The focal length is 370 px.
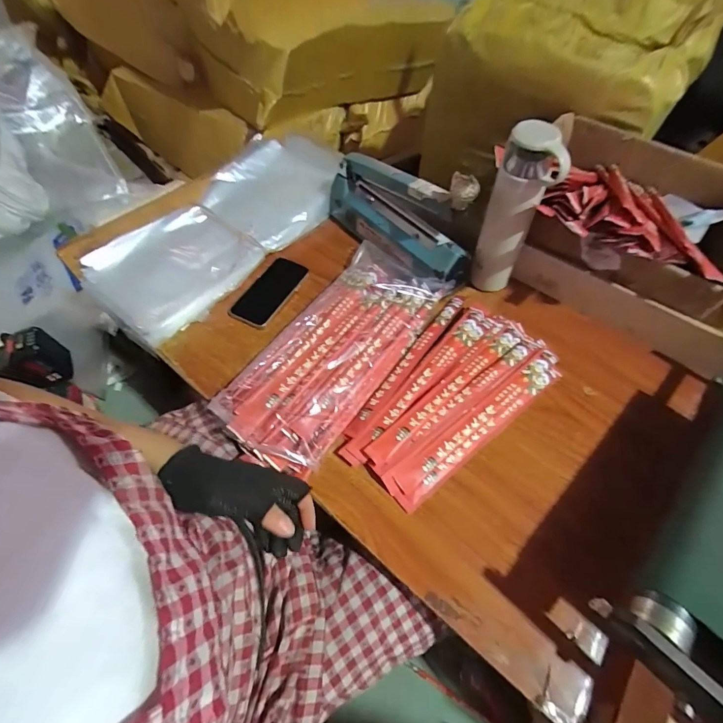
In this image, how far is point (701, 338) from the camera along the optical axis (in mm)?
523

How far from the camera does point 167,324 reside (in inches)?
23.26

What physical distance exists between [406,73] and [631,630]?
148.1cm

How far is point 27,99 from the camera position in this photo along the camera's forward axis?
1.157 m

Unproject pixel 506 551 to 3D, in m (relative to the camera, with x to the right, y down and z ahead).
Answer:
(0.167, 0.219, 0.428)

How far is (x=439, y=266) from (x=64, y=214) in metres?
0.982

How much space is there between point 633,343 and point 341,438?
478 mm

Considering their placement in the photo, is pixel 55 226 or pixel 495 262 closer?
pixel 495 262

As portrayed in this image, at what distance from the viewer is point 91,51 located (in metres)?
1.375

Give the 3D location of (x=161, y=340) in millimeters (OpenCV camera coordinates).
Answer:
(-311, -34, 582)

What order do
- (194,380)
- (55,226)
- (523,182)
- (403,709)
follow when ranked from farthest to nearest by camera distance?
(55,226) → (403,709) → (194,380) → (523,182)

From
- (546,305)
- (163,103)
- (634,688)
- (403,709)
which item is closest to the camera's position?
(634,688)

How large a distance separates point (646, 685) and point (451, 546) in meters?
0.204

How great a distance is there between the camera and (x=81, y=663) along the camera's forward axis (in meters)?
0.178

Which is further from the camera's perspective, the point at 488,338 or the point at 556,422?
the point at 488,338

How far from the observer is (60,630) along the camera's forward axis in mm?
178

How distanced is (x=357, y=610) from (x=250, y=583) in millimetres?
127

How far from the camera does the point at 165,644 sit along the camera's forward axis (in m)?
0.207

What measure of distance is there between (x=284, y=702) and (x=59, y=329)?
83.0 centimetres

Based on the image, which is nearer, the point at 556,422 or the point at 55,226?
the point at 556,422

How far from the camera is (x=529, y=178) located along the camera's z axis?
469mm

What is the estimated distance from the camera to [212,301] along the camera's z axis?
61.6 centimetres

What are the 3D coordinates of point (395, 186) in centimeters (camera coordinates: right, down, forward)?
(5.4, -28.0, 59.2)
